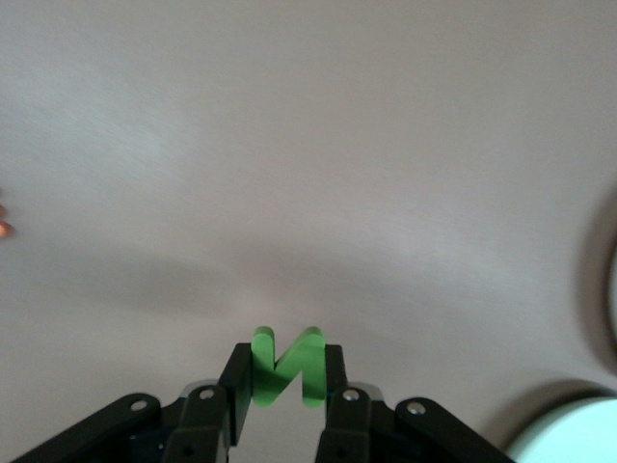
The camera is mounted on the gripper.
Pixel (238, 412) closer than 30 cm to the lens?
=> yes
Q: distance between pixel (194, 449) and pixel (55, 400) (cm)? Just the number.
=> 19.2
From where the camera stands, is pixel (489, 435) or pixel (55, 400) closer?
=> pixel (55, 400)
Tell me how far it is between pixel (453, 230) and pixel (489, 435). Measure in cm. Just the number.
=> 16.4
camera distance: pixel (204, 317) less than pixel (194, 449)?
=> no
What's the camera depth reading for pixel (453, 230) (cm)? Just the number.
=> 26.5
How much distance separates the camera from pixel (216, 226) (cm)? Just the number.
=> 23.2
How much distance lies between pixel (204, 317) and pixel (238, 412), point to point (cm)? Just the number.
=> 11.4
